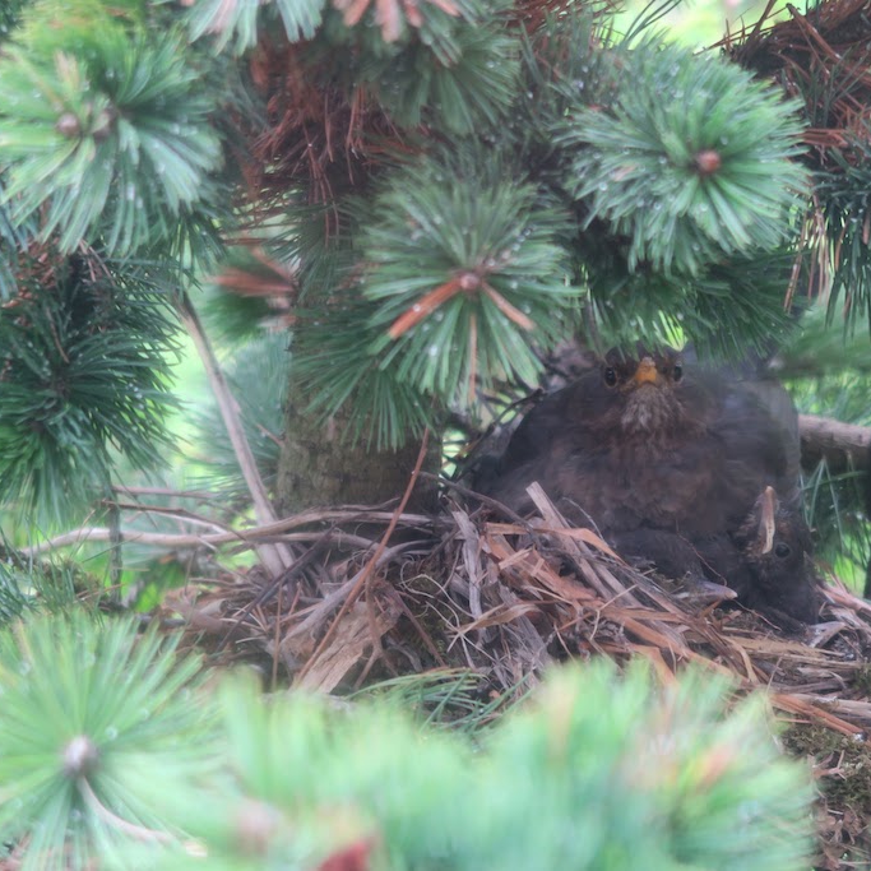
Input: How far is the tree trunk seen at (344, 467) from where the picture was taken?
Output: Its depth is about 593 mm.
